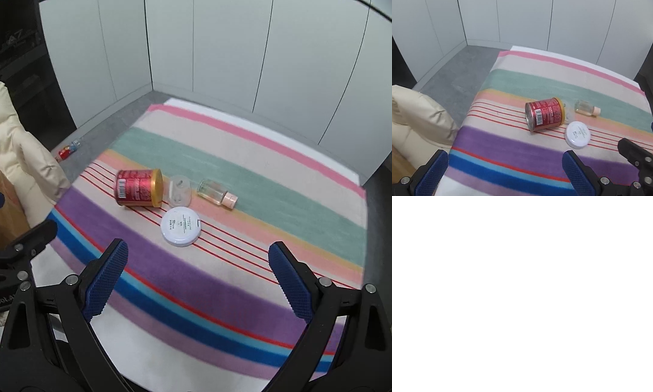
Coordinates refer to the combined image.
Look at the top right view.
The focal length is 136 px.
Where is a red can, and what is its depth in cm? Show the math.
Position in the image: (544, 114)
Edge pixels: (542, 99), (548, 128)
Apparent size = √((548 − 542)² + (128 − 99)²) = 30 px
Real size ≈ 5.4 cm
Distance from the camera = focal length × real size ÷ apparent size = 136 × 5.4 ÷ 30 = 24.5 cm
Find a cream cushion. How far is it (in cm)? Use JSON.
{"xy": [395, 104], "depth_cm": 26.5}
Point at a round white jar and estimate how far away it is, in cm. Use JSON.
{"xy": [577, 135], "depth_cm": 23.8}
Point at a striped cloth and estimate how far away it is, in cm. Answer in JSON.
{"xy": [516, 155], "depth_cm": 23.9}
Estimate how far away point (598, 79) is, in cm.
34.3
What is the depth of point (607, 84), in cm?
33.1
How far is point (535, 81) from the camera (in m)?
0.347
